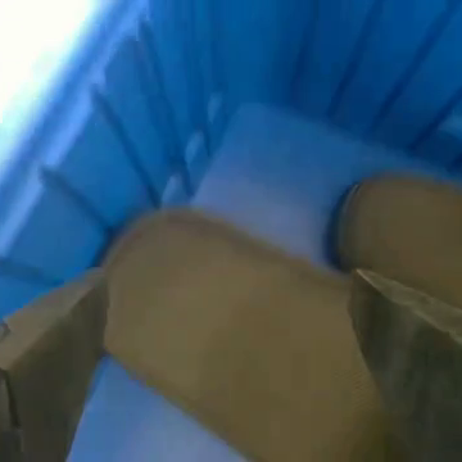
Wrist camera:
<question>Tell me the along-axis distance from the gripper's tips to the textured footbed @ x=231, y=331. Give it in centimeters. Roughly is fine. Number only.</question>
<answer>11</answer>
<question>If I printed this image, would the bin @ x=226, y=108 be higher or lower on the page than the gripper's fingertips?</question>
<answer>higher</answer>
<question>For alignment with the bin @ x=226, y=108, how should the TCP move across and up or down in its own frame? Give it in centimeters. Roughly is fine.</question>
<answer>right by 2, up by 3</answer>
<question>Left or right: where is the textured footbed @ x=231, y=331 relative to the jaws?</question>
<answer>right</answer>
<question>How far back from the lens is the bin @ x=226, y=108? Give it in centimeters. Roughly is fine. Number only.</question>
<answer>31</answer>
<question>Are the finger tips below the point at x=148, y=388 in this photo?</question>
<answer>no</answer>
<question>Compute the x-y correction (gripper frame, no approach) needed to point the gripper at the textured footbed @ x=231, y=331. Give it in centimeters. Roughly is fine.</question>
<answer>right by 2, down by 9</answer>
